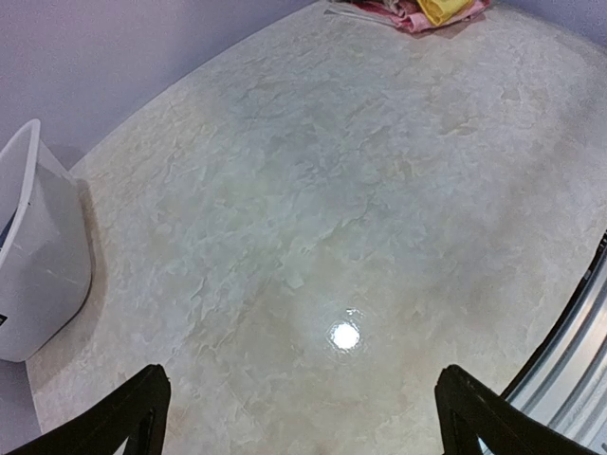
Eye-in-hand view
<question>Please verify whether the lens is less than 22cm from the surface at (181, 303).
a) Yes
b) No</question>
<answer>b</answer>
<question>Please verify whether the lens is less than 20cm from the surface at (413, 172).
a) No
b) Yes</question>
<answer>a</answer>
<question>Please verify whether the lens is less than 20cm from the surface at (76, 124).
a) No
b) Yes</question>
<answer>a</answer>
<question>Please verify whether the lens is less than 10cm from the surface at (531, 329).
a) No
b) Yes</question>
<answer>a</answer>
<question>Please verify whether the lens is less than 83cm from the surface at (130, 299).
a) No
b) Yes</question>
<answer>b</answer>
